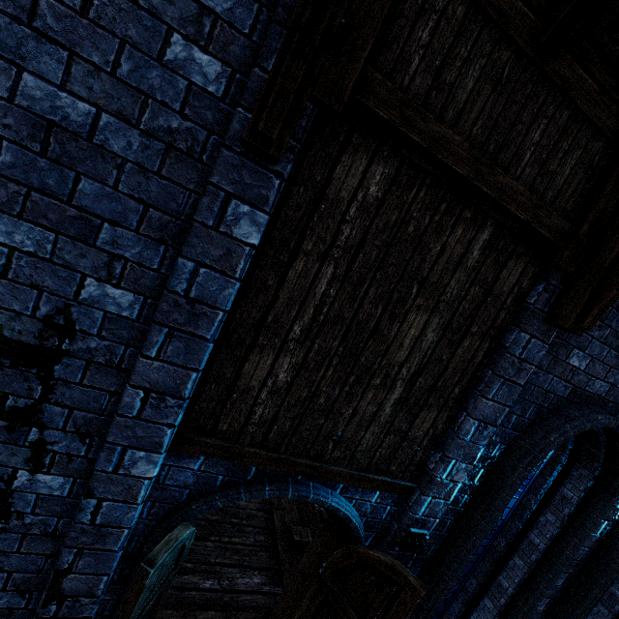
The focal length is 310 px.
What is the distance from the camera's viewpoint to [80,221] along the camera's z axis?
1856mm

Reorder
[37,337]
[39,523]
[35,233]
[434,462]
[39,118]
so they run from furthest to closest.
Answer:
[434,462]
[39,523]
[37,337]
[35,233]
[39,118]

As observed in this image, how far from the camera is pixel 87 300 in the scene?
1.99 m

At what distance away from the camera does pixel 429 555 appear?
3650 millimetres

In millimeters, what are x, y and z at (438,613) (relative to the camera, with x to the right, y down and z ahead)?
(1995, 4699, 4781)

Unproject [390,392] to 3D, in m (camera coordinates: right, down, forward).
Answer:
(0.76, 0.78, 2.91)

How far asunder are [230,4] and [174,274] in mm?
1574

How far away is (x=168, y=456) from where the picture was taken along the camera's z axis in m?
2.55

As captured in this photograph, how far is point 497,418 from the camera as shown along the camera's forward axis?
10.4ft

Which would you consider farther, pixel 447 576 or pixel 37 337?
pixel 447 576

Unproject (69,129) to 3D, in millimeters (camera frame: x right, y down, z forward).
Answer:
(-1337, -1003, 1722)

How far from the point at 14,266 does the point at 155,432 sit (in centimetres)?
139

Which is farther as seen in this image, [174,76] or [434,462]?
[434,462]

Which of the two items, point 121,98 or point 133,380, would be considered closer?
point 121,98

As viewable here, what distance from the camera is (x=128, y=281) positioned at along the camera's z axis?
201cm

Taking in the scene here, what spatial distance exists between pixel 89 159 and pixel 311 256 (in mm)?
1480

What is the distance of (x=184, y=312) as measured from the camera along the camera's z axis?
2.09 meters

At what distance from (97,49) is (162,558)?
3.08 meters

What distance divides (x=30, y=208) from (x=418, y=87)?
2.53 m

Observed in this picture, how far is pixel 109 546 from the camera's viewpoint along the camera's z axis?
2.46 meters

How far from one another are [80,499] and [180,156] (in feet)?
8.44

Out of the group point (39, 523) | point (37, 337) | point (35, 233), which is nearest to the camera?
point (35, 233)

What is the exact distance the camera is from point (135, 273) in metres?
2.01
